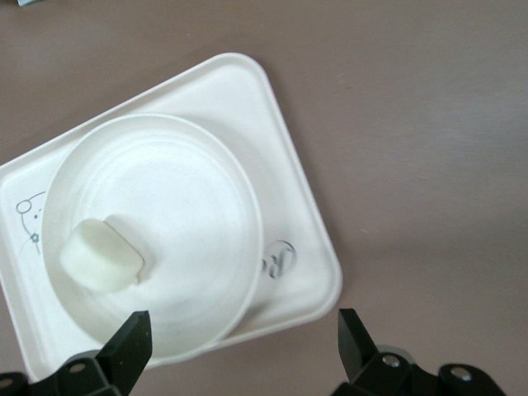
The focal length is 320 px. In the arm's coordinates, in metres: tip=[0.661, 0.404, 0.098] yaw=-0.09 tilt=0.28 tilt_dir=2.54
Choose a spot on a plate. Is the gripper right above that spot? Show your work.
Plate: at (153, 175)
Where the gripper would land: (277, 277)
Error right in the image ≈ -0.108 m
Error up in the image ≈ 0.084 m
Image right, in the arm's axes = (cos(yaw), sin(yaw)) = (cos(-0.09), sin(-0.09)) = (0.996, -0.090)
Image up, in the arm's axes = (-sin(yaw), cos(yaw)) = (0.090, 0.996)
Move = error right * image right + error up * image up = -0.108 * (0.996, -0.090) + 0.084 * (0.090, 0.996) = (-0.100, 0.093) m
Target = tip + move = (0.661, 0.404) + (-0.100, 0.093) = (0.561, 0.497) m
Distance to move = sqrt((-0.100)^2 + 0.093^2) = 0.137 m
Lined up (within 0.02 m)? 0.137 >= 0.02, so no
